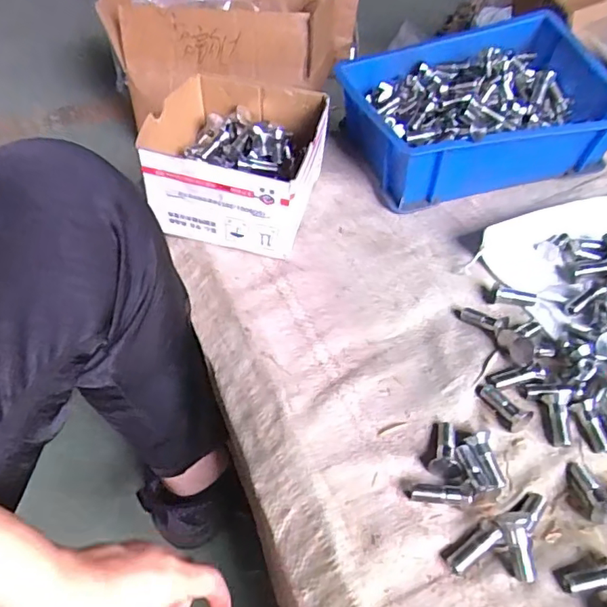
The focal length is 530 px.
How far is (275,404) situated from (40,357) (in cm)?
15.0

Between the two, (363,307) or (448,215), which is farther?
(448,215)

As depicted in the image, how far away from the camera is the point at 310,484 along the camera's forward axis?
329 millimetres

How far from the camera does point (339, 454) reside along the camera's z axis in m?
0.34

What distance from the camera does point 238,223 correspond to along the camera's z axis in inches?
17.62

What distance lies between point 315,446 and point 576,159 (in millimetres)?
414

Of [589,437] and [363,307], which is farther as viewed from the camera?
[363,307]

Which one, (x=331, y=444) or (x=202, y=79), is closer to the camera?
(x=331, y=444)

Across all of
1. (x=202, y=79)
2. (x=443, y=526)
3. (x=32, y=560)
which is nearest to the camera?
(x=32, y=560)

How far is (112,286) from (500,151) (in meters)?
0.37

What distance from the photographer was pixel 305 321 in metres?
0.42

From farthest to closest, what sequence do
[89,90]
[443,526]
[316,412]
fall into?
[89,90]
[316,412]
[443,526]

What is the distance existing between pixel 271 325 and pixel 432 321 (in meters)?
0.13

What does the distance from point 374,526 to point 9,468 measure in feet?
0.75

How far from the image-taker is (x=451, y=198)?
53.4 cm

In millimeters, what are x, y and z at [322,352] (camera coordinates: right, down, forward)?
(15, 38, 407)

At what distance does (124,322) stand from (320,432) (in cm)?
15.1

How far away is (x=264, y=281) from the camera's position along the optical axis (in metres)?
0.45

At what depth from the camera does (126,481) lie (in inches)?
24.97

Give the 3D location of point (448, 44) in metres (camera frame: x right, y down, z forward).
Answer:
(0.157, -0.279, 0.571)

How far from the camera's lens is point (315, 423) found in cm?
35.6

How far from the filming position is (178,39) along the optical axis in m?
0.98

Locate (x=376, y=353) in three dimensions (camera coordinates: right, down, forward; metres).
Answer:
(0.056, 0.039, 0.409)
